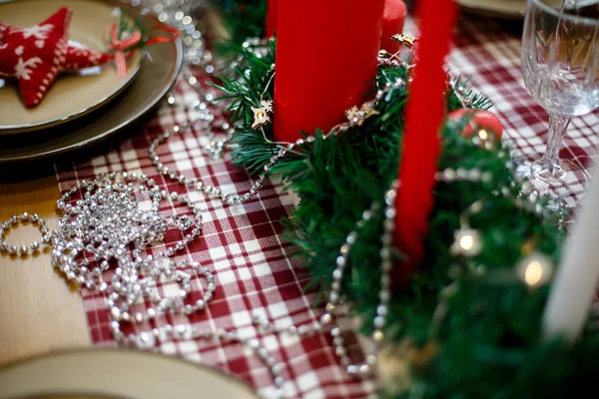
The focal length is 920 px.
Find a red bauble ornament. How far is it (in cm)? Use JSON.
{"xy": [478, 122], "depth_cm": 66.3}
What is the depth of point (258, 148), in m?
0.760
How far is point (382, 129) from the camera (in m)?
0.707
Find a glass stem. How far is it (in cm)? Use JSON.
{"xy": [555, 139], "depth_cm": 77.5}
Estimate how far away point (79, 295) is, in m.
0.688
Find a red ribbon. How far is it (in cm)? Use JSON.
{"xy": [134, 42], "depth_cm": 84.4}
